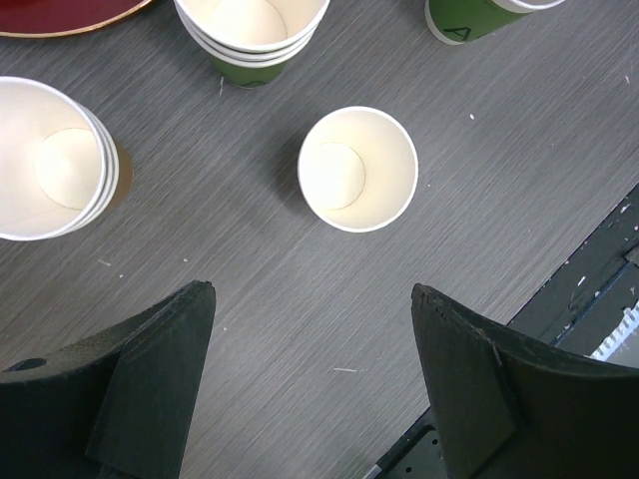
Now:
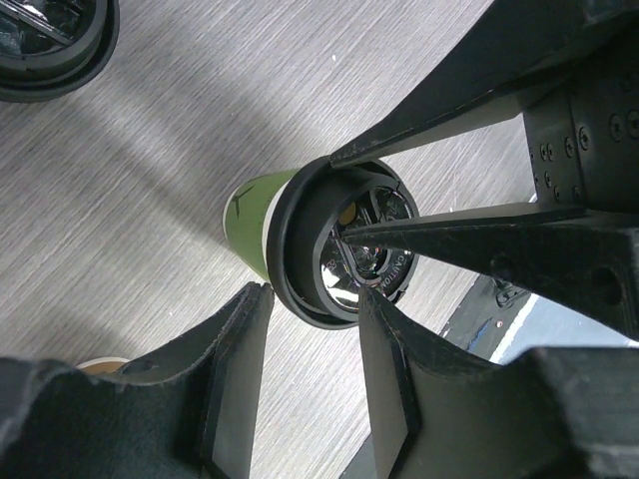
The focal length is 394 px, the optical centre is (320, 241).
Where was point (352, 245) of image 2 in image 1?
out of view
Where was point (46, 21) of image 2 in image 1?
out of view
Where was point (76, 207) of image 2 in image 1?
[329, 34]
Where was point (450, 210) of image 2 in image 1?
[626, 78]
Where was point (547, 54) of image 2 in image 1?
moved
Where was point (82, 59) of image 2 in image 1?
out of view
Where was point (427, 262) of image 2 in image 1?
[600, 128]
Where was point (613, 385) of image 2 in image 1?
on the gripper
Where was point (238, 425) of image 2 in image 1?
on the gripper
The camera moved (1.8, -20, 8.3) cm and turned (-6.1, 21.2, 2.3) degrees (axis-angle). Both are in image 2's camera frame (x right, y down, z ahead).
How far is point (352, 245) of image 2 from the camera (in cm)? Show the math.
In image 1: out of view, so can't triangulate
Depth by eye ≈ 17.2 cm
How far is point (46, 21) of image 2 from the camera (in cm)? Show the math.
In image 1: out of view, so can't triangulate
Depth by eye ≈ 16.3 cm
